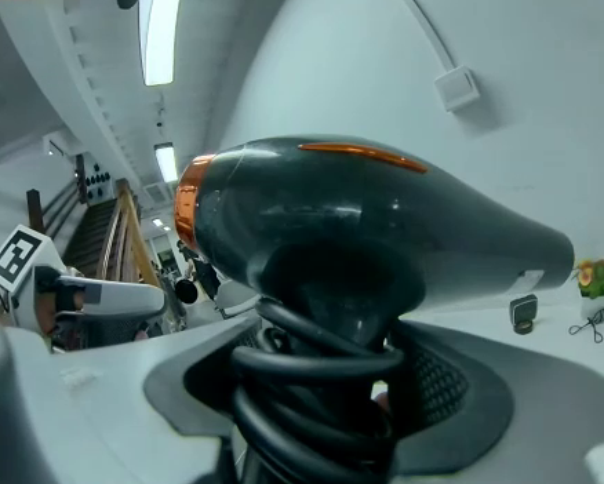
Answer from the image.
Q1. Tell me the distance from the viewpoint to pixel column 159, row 73.
[A] 891 mm [B] 1568 mm
A1. [A] 891 mm

Q2. Estimate depth: pixel column 211, row 71.
[A] 1408 mm [B] 396 mm [C] 923 mm [D] 604 mm
A2. [A] 1408 mm

Q3. What is the distance between the camera and pixel column 179, row 44?
[A] 538 mm [B] 1888 mm [C] 288 mm [D] 1008 mm
A3. [D] 1008 mm

Q4. Between pixel column 211, row 71 and pixel column 437, row 80, what's the distance?
[A] 4056 mm [B] 1909 mm [C] 5913 mm [D] 2783 mm
A4. [B] 1909 mm

Q5. Which has more distance from the camera: pixel column 479, row 69 or pixel column 135, row 290?
[A] pixel column 135, row 290 [B] pixel column 479, row 69
A5. [B] pixel column 479, row 69

Q6. Say how far pixel column 159, row 73 is from pixel column 479, row 69.
[A] 1004 mm [B] 1549 mm [C] 651 mm
A6. [B] 1549 mm

